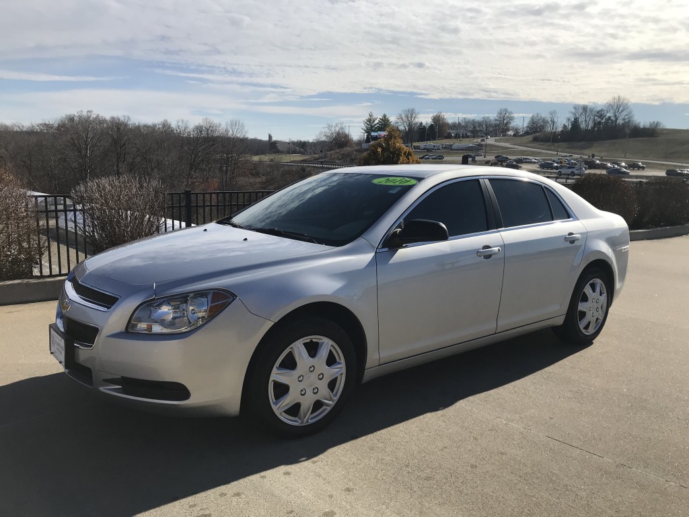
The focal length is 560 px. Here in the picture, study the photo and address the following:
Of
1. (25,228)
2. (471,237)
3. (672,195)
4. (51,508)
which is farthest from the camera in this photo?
(672,195)

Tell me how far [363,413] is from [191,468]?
1219 millimetres

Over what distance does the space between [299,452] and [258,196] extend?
308 inches

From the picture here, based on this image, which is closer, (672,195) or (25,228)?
(25,228)

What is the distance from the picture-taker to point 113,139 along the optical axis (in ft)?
243

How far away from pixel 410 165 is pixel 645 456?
276cm

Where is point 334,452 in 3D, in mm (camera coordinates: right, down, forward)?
(-57, 1135, 3248)

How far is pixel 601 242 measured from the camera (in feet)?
16.9

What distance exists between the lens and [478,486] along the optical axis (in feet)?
9.70

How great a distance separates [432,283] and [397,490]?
4.70 feet

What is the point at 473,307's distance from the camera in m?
4.12

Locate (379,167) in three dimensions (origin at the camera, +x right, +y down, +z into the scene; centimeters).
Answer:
(31, -80, 486)

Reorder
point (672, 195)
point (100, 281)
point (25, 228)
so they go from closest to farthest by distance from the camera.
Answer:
point (100, 281), point (25, 228), point (672, 195)

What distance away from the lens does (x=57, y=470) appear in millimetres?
2980

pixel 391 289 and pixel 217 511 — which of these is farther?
pixel 391 289

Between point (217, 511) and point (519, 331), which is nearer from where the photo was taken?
point (217, 511)

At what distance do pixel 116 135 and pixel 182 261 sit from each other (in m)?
78.8

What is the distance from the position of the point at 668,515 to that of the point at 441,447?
1192 millimetres

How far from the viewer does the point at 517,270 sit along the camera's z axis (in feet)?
14.3

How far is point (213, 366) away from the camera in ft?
9.67

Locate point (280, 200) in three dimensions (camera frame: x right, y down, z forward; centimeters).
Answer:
(-53, -49, 466)

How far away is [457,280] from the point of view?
3.97 metres

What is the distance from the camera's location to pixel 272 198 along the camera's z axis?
4.84m
